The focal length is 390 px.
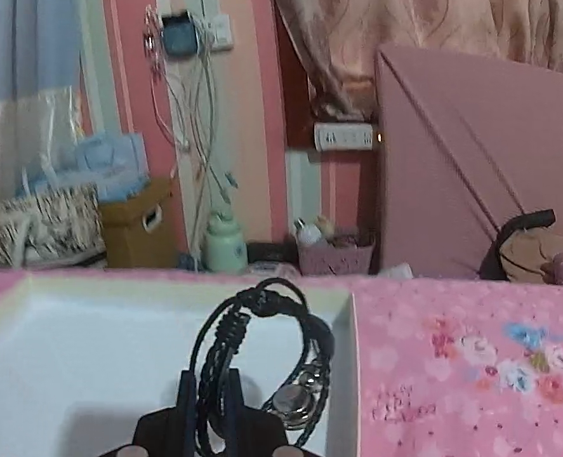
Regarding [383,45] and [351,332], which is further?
[383,45]

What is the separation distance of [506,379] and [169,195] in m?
0.938

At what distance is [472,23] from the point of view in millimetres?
808

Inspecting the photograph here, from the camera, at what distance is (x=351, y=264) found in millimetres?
962

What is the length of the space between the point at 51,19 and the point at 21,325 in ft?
2.935

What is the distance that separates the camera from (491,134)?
828mm

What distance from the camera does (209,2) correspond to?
0.856m

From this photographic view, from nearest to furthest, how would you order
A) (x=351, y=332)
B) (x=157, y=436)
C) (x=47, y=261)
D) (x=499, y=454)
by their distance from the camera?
(x=157, y=436) → (x=499, y=454) → (x=351, y=332) → (x=47, y=261)

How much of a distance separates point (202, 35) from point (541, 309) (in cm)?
89.4

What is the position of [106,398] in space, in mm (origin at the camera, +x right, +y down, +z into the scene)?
(-124, 122, 241)

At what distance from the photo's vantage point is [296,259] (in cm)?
105.0

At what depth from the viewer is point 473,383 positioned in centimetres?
24.3

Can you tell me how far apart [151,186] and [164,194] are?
6.4cm

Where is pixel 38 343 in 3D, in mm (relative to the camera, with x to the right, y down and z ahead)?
(-218, 101, 292)

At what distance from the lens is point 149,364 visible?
0.277 metres

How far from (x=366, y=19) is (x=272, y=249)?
0.657 meters

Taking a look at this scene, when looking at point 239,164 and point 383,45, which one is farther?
point 239,164

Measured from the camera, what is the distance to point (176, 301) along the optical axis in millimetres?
337

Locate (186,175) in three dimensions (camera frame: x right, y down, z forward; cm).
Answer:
(-25.4, -14.7, 103.5)

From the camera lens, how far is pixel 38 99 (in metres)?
0.846

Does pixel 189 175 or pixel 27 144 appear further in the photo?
pixel 189 175

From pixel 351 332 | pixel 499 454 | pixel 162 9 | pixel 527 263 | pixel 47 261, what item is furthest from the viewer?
pixel 162 9

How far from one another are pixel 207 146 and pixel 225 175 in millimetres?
90
